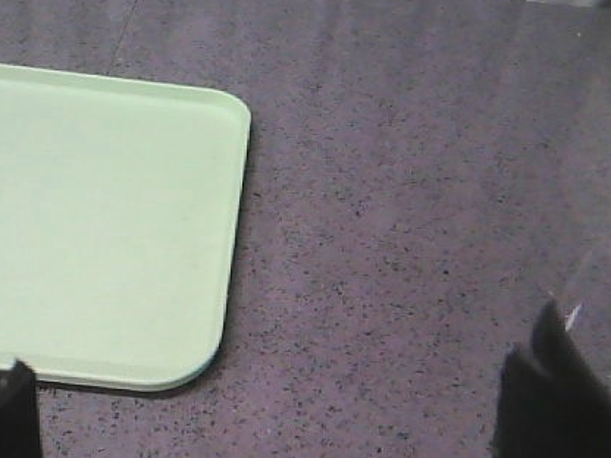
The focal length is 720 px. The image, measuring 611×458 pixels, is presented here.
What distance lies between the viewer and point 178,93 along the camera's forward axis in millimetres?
520

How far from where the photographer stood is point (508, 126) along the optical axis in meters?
0.555

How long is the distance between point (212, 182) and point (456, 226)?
155 mm

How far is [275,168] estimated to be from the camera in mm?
481

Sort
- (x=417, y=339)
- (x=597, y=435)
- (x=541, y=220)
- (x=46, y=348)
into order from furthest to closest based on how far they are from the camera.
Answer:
1. (x=541, y=220)
2. (x=417, y=339)
3. (x=46, y=348)
4. (x=597, y=435)

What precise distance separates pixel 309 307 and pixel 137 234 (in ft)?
0.357

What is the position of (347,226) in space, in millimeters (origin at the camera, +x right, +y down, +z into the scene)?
(25, -1, 445)

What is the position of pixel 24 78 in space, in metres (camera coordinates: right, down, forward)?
(-0.205, -0.110, 0.514)

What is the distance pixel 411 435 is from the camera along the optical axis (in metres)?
0.340

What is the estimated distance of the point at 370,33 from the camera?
25.49 inches

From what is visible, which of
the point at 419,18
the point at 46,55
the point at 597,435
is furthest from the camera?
the point at 419,18

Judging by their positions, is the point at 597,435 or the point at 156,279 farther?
the point at 156,279

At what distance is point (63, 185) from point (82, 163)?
0.084 ft

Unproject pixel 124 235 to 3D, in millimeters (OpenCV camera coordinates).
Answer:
(-104, 4, 410)

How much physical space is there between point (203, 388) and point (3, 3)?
43.6cm

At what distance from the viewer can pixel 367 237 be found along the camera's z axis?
441 mm

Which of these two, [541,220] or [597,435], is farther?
[541,220]

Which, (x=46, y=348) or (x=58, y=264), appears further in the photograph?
(x=58, y=264)

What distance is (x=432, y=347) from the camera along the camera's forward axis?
38.2cm

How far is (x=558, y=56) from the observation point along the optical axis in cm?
65.3

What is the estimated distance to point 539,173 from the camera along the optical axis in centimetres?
51.2

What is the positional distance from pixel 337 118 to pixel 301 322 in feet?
0.671

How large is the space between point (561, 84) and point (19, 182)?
17.09 inches
